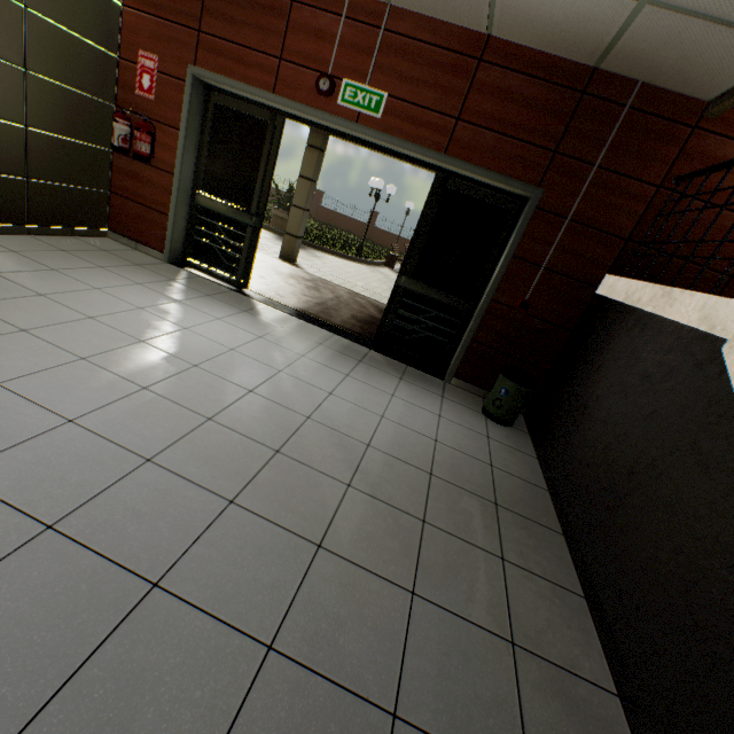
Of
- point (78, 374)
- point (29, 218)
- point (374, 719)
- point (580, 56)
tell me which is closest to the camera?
point (374, 719)

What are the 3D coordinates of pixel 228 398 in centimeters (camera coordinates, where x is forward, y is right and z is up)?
(267, -100, -23)

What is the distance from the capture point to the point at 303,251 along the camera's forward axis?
13.4 metres

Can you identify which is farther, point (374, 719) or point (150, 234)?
point (150, 234)

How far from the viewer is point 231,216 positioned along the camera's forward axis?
15.4ft

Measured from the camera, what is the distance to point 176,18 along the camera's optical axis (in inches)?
159

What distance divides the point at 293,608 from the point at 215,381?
70.4 inches

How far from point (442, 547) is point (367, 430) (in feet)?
3.51

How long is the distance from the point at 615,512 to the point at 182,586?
246 centimetres

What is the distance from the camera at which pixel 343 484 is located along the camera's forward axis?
2.27 meters

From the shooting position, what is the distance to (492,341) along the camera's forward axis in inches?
167

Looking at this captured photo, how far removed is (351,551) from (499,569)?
0.89 meters

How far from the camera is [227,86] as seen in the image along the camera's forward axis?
13.4ft

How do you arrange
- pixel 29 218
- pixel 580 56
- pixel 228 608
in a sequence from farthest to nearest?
pixel 29 218 → pixel 580 56 → pixel 228 608

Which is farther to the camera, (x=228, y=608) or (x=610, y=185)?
(x=610, y=185)

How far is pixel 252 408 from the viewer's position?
2654 millimetres

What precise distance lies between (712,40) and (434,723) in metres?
4.24

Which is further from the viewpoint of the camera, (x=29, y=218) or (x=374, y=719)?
(x=29, y=218)

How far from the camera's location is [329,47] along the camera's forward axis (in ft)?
12.3

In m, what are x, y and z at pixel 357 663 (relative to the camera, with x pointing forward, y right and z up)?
(1.41, -0.04, -1.14)

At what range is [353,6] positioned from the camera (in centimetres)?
360

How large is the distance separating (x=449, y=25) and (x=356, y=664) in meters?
4.89

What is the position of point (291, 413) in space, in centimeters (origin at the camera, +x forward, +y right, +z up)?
(277, -57, -35)
